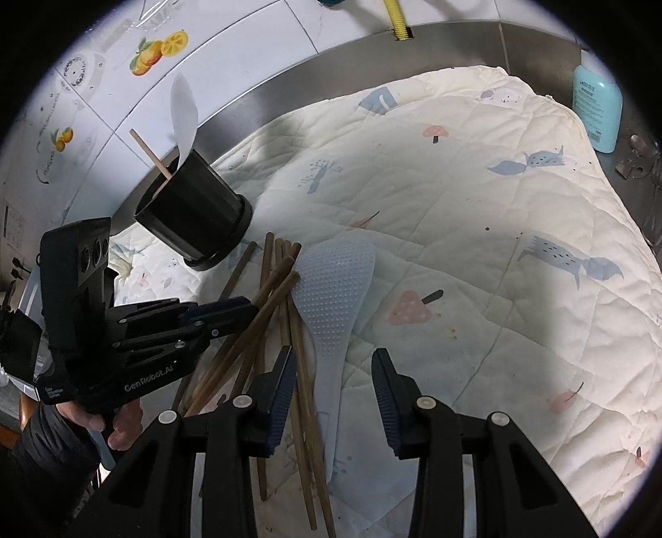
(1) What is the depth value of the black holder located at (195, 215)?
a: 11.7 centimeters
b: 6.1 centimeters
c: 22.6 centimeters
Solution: c: 22.6 centimeters
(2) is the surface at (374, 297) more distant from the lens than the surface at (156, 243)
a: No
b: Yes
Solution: a: No
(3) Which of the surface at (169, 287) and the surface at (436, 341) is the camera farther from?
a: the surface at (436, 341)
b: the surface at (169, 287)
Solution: b: the surface at (169, 287)
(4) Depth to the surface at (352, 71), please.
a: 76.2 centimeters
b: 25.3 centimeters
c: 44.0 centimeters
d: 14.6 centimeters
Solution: b: 25.3 centimeters
